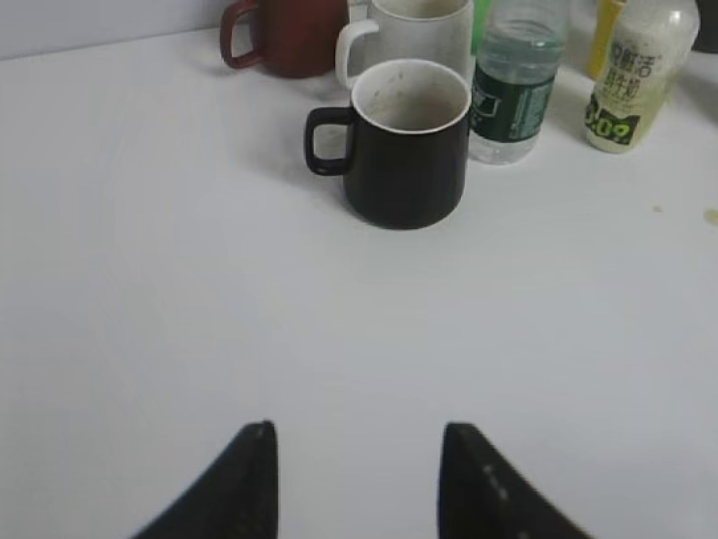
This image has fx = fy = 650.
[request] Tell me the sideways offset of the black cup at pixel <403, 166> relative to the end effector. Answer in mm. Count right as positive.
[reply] 35
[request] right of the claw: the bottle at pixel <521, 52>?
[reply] yes
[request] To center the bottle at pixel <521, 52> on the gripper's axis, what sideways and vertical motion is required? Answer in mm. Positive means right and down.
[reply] 117, -67
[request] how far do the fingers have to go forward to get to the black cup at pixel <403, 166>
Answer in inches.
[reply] 13.2
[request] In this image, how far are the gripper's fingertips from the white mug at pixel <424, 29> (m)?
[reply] 0.449
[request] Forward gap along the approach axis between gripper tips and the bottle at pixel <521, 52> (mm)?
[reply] 377
